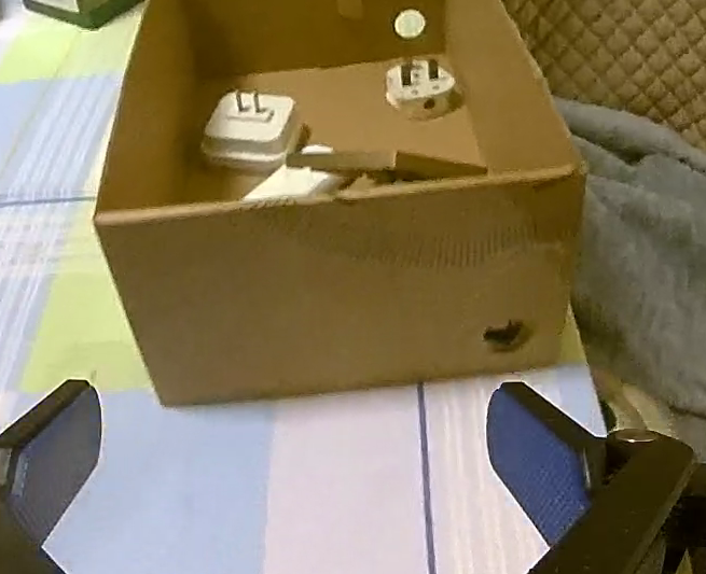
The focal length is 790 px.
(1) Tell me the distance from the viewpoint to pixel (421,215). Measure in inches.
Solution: Pixel (421,215) sits about 13.3 in away.
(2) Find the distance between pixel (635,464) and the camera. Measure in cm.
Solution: That's 9.0 cm.
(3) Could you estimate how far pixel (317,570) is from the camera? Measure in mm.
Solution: Roughly 350 mm from the viewpoint.
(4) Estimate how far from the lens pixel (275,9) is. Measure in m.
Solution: Somewhere near 0.607 m.
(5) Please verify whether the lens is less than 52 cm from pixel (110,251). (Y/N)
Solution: Y
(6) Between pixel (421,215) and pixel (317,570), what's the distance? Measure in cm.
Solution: roughly 16.4 cm
